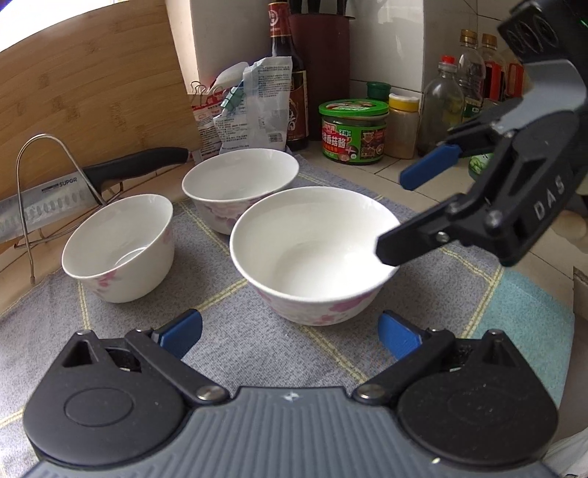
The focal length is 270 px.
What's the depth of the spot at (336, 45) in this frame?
The camera is 35.4 cm from the spot at (336, 45).
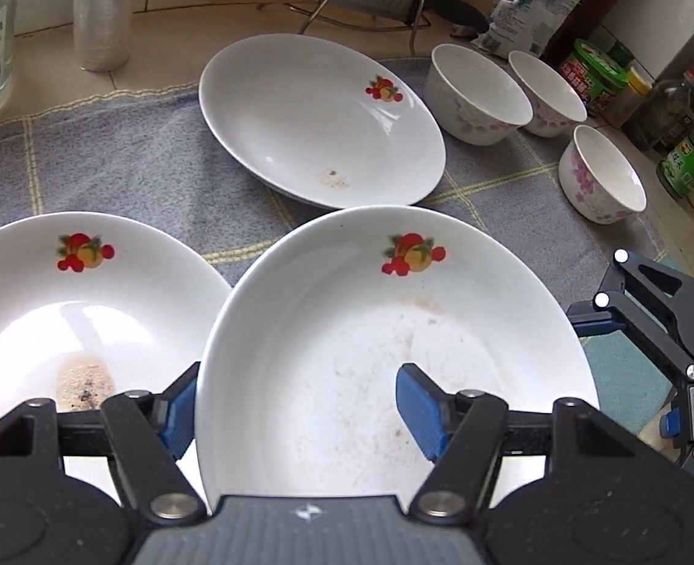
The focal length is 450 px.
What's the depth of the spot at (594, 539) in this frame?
The camera is 5.0 cm from the spot at (594, 539).
